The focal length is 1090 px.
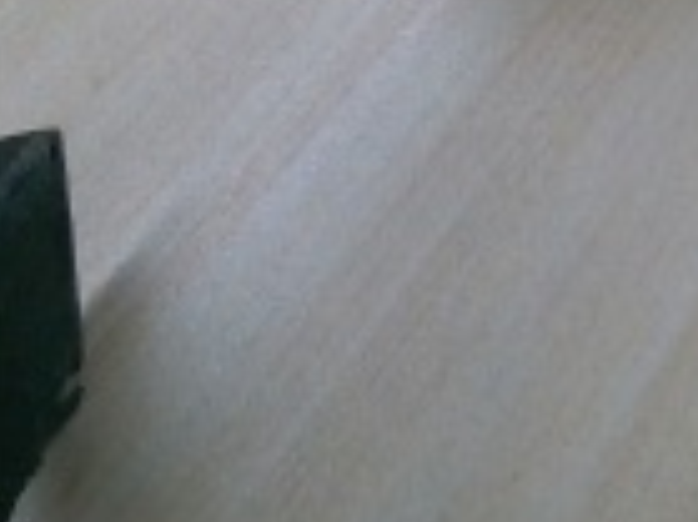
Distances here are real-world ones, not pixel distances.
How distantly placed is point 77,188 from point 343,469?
0.129ft

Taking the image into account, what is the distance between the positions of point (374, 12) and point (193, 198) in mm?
29

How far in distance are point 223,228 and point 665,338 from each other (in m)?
0.04

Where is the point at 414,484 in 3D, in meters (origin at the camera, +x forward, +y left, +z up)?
(0.101, -0.006, -0.020)

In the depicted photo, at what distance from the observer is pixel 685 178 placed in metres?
0.11

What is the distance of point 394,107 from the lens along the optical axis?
4.50 inches

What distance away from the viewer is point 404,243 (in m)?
0.11

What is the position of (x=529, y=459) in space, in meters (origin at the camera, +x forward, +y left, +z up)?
(0.101, -0.017, -0.018)

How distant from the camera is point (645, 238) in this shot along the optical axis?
0.11 m

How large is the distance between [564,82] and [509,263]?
0.02 meters

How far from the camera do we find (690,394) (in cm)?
10.2

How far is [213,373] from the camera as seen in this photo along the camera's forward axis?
10.5 cm

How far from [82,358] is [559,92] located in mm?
55

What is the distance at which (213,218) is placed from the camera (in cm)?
11.1

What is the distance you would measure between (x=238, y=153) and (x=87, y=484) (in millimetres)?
35

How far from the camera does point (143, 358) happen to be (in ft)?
0.35

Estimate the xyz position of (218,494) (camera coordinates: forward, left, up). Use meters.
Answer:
(0.101, 0.011, -0.020)

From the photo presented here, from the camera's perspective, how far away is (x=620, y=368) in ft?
0.34
